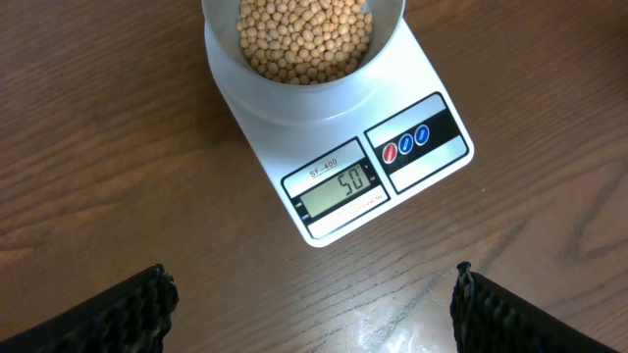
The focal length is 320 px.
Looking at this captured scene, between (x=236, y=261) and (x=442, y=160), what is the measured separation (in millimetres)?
182

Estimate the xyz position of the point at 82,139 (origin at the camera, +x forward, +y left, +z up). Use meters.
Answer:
(0.262, 0.194, 0.031)

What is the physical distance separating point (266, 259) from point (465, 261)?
16.2 centimetres

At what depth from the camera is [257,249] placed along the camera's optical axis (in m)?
0.26

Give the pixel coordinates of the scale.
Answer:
(412,93)

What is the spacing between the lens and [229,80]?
221 mm

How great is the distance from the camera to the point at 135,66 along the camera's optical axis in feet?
0.87

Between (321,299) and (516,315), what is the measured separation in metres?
0.20

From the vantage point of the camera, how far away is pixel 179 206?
259 millimetres

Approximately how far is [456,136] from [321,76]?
0.12 metres

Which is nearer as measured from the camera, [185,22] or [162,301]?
[162,301]

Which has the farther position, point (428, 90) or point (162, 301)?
point (428, 90)

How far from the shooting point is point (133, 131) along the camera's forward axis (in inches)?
10.34

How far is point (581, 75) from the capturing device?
0.885 ft

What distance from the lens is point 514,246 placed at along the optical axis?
0.854 ft

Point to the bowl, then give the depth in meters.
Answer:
(387, 20), 0.199 meters

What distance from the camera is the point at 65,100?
264 mm

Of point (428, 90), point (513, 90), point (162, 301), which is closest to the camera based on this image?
point (162, 301)

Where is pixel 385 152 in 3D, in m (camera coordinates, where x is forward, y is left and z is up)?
(0.245, -0.052, 0.019)
